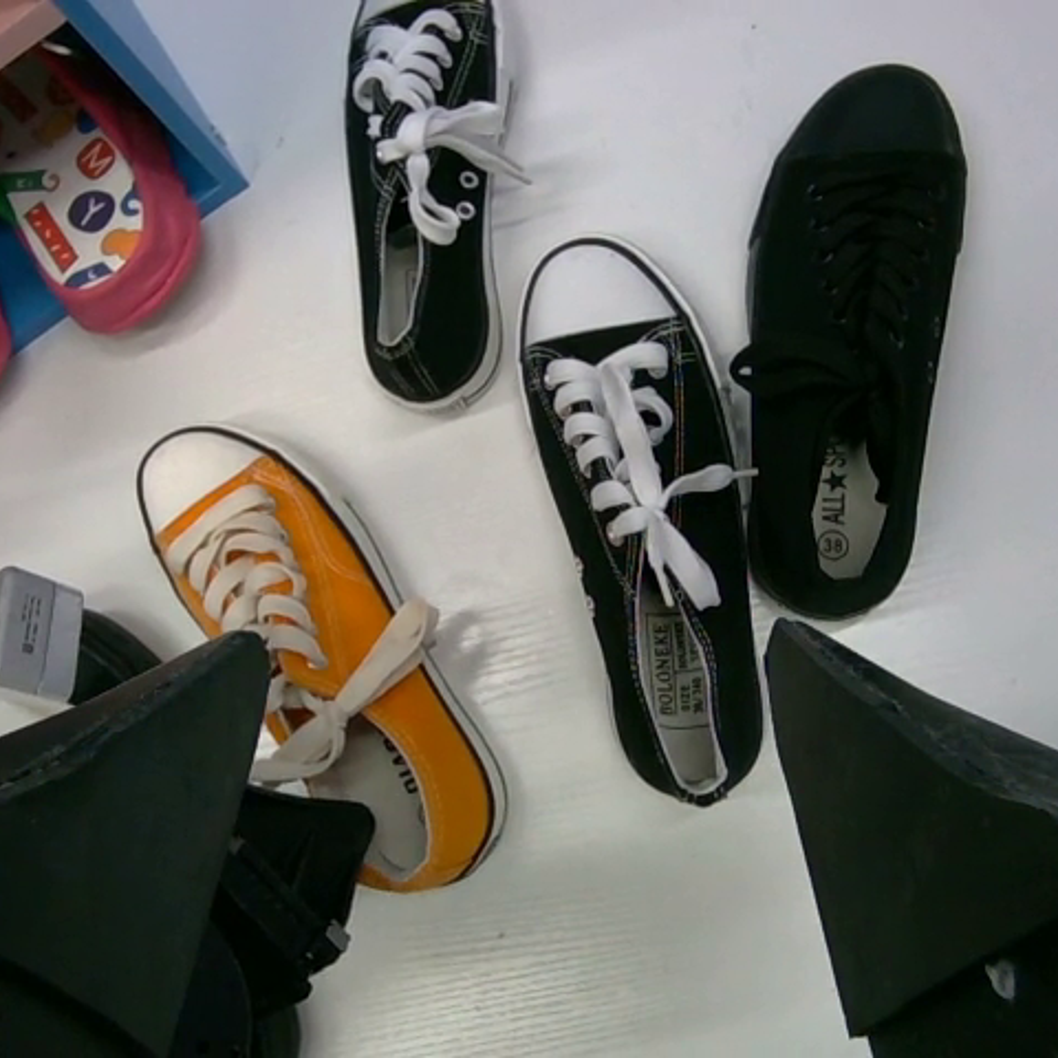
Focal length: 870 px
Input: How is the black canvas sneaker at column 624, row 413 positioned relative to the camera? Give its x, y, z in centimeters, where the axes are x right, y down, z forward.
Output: [3.0, -4.5, 32.5]
